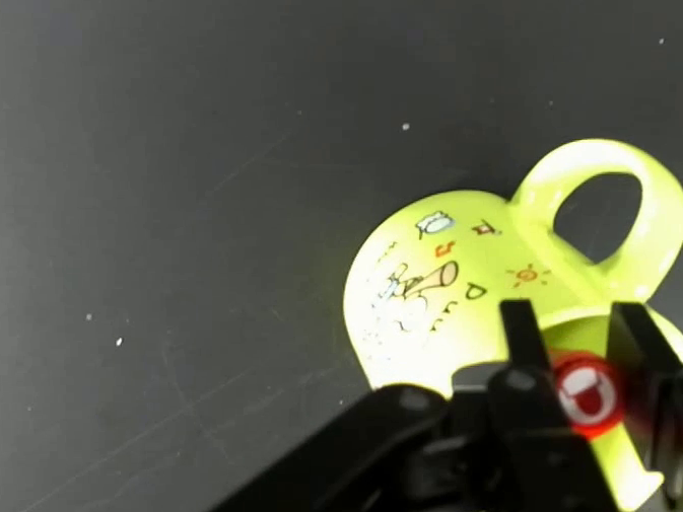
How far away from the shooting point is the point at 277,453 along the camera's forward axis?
0.301 m

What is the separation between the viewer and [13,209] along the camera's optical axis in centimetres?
24.1

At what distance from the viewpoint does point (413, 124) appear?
25.7 centimetres

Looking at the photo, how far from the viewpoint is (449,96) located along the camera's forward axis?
25.6 cm

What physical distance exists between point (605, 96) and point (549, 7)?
4.2 cm

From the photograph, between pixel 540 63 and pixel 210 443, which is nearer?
pixel 540 63

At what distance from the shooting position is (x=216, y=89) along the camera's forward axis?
239 millimetres

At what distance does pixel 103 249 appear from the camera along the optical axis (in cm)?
25.2

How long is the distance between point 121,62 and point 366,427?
15.8 centimetres

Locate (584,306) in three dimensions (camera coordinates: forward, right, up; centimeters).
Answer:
(17.2, 5.8, -1.2)

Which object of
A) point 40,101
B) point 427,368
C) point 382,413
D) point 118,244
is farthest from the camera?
point 118,244

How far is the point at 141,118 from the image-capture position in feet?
0.779

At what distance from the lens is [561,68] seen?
0.854ft

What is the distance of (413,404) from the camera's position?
0.118 metres

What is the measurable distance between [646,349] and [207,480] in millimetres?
206

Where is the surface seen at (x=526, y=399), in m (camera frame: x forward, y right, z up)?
(0.119, 0.030, -0.024)

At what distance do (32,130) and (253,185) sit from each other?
6.5cm

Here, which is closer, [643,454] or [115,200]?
[643,454]

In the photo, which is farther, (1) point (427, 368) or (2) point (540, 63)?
(2) point (540, 63)

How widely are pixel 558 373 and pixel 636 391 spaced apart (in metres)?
0.016

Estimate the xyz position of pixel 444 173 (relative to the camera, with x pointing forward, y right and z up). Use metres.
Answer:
(0.267, 0.037, 0.030)

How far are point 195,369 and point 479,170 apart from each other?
4.94 inches

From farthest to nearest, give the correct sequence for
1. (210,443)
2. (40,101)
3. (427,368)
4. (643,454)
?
(210,443) → (40,101) → (427,368) → (643,454)
